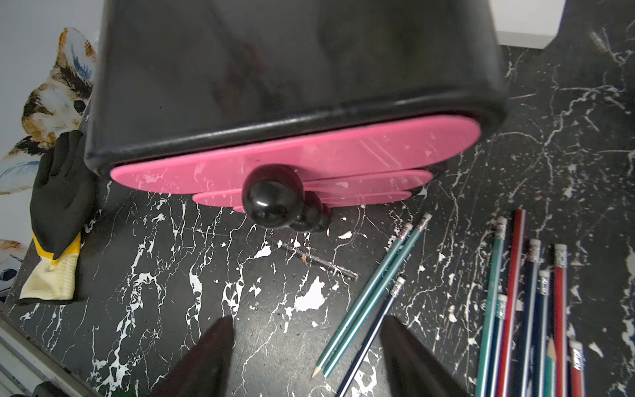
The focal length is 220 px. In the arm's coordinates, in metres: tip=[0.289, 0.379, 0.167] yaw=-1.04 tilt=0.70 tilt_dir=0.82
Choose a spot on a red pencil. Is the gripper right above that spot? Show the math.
Red pencil: at (521, 214)
Going straight down, the gripper lands at: (342, 281)
Error right in the picture ≈ 0.169 m
Error up in the picture ≈ 0.063 m
Picture right, in the arm's axes = (cos(yaw), sin(yaw)) = (cos(-1.04), sin(-1.04)) = (0.506, -0.862)
Picture up, in the arm's axes = (-sin(yaw), cos(yaw)) = (0.862, 0.506)
Move = error right × picture right + error up × picture up = 0.169 × (0.506, -0.862) + 0.063 × (0.862, 0.506) = (0.140, -0.114) m
Goal = tip + move = (0.289, 0.379) + (0.140, -0.114) = (0.429, 0.265) m
Length of the move = √(0.140² + (-0.114)²) = 0.181 m
Lined up (within 0.02 m)? 0.181 ≥ 0.02, so no
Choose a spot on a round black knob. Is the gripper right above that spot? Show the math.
Round black knob: at (272, 186)
Going straight down, the gripper lands at: (342, 281)
Error right in the picture ≈ -0.014 m
Error up in the picture ≈ 0.056 m
Picture right, in the arm's axes = (cos(yaw), sin(yaw)) = (cos(-1.04), sin(-1.04)) = (0.506, -0.862)
Picture up, in the arm's axes = (-sin(yaw), cos(yaw)) = (0.862, 0.506)
Move = error right × picture right + error up × picture up = -0.014 × (0.506, -0.862) + 0.056 × (0.862, 0.506) = (0.041, 0.040) m
Goal = tip + move = (0.289, 0.379) + (0.041, 0.040) = (0.330, 0.419) m
Length of the move = √(0.041² + 0.040²) = 0.057 m
Lined up (within 0.02 m)? 0.057 ≥ 0.02, so no
